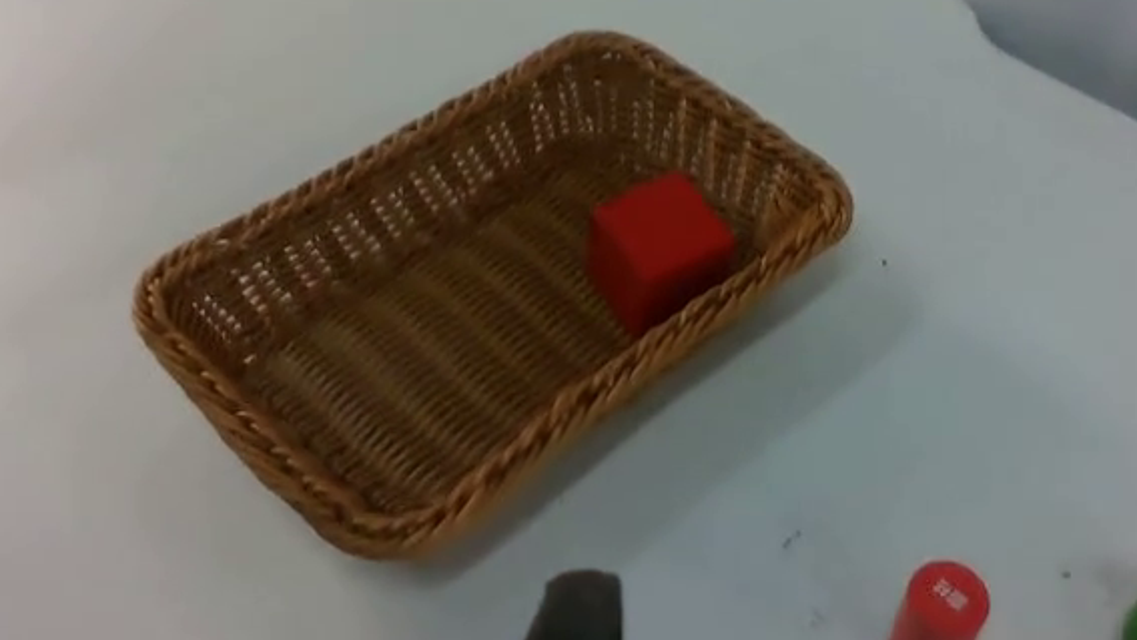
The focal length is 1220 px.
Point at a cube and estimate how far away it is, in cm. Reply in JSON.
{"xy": [660, 249], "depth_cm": 54.0}
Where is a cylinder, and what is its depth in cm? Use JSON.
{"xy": [937, 628], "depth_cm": 42.8}
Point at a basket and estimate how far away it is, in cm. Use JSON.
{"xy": [468, 502], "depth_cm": 46.6}
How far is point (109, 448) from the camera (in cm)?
55.1
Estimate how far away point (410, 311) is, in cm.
58.7
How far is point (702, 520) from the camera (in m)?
0.525
